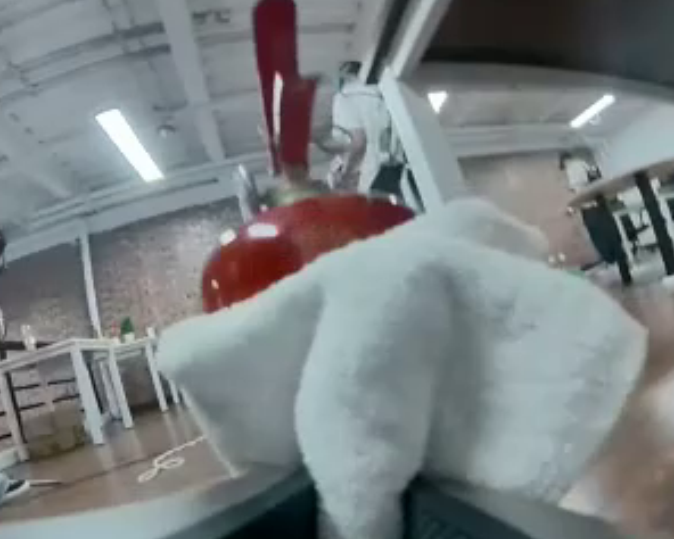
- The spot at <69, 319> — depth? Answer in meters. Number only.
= 3.58
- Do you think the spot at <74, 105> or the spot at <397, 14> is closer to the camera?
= spot at <397, 14>
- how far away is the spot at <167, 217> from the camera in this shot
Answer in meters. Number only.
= 4.12
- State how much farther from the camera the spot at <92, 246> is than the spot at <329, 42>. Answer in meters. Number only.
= 0.85
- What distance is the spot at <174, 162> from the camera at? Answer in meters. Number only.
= 4.08
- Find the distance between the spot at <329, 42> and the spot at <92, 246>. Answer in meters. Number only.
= 3.55
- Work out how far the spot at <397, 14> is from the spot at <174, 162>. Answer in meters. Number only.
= 4.35
